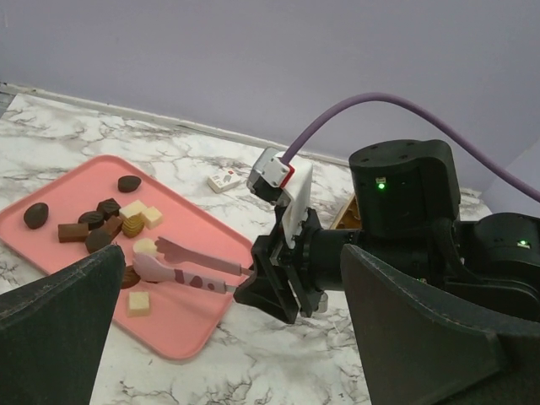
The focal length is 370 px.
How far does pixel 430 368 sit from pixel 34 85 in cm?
78.8

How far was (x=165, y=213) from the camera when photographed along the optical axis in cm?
55.1

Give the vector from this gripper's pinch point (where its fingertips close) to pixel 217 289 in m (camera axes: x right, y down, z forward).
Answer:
(-0.048, 0.084, 0.284)

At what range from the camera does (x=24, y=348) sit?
79 mm

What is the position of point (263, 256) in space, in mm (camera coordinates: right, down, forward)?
(-6, 46, 315)

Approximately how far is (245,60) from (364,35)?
223mm

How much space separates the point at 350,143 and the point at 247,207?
350 mm

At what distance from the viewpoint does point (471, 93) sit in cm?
81.1

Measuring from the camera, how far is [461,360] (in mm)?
69

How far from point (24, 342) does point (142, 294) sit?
0.38 metres

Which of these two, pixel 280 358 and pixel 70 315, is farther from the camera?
pixel 280 358

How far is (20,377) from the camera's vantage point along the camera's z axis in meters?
0.08

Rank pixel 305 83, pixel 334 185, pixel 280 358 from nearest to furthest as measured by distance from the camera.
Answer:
pixel 280 358 → pixel 305 83 → pixel 334 185

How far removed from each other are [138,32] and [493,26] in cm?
65.4

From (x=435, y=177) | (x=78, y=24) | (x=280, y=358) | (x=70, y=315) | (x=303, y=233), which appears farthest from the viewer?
(x=78, y=24)

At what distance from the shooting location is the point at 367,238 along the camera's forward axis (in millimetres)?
308

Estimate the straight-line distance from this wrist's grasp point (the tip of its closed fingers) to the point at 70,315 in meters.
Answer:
0.06

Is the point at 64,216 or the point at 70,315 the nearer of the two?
the point at 70,315

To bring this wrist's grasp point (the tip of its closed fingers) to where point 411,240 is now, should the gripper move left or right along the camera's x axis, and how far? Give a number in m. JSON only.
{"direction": "right", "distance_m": 0.124}

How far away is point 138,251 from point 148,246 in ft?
0.05

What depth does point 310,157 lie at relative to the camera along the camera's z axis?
83.3 cm

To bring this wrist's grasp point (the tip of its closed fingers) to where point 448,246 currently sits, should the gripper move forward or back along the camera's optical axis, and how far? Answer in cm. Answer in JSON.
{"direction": "forward", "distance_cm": 11.8}

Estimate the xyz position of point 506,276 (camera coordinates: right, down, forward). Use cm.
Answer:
(15.9, 5.0, 25.3)

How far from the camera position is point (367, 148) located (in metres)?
0.30

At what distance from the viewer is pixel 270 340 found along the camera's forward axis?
0.48m

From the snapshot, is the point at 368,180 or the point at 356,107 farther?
the point at 356,107

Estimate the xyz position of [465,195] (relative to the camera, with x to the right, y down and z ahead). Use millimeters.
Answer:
(514, -19, 990)
